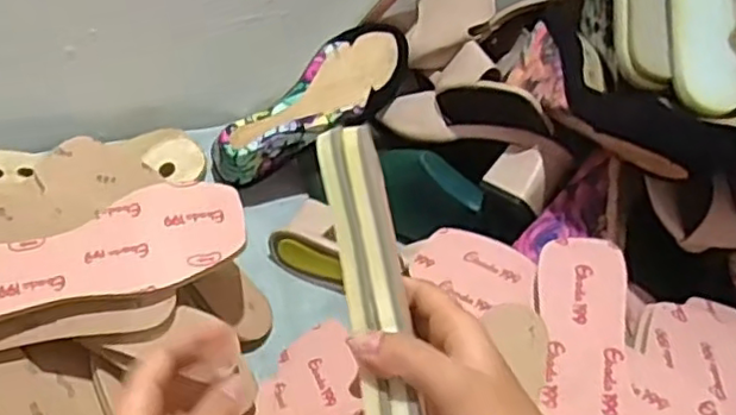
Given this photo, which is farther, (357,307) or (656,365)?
(656,365)

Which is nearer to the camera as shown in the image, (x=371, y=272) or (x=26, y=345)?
(x=371, y=272)

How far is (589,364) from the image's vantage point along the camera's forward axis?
1.699ft

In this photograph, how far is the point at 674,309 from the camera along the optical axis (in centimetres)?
59.8

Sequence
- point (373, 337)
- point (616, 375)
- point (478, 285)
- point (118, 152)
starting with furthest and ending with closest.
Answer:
point (118, 152) > point (478, 285) > point (616, 375) > point (373, 337)

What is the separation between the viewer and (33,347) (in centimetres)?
54.6

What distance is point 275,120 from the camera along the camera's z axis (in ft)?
2.343

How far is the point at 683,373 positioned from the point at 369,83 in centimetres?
37.1

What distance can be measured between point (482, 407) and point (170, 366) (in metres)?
0.156

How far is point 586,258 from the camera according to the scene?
0.562 meters

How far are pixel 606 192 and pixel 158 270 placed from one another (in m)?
0.363

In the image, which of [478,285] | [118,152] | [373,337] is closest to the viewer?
[373,337]

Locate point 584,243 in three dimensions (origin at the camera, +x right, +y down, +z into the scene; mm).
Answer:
(157, 28, 569)

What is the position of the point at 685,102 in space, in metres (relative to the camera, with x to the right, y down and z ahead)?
(0.228, -0.075, 0.575)

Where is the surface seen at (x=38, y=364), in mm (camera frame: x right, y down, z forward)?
(-257, 123, 545)

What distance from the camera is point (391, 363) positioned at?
0.314 m

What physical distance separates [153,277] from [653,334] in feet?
1.224

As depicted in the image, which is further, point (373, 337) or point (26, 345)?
point (26, 345)

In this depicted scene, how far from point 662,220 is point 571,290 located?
11.8 centimetres

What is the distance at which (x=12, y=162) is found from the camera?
0.672 m

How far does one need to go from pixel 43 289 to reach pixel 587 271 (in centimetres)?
39.7

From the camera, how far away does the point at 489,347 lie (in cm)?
34.7

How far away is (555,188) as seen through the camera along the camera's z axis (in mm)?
654
